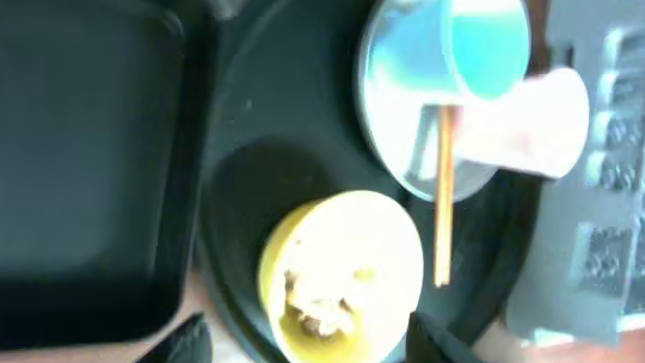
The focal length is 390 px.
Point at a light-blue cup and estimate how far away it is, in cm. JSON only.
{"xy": [447, 24], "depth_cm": 21.7}
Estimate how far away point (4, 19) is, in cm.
18.4
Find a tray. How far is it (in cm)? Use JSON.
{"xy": [288, 157], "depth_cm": 27.1}
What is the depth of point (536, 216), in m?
0.411
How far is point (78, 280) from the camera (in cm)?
21.0
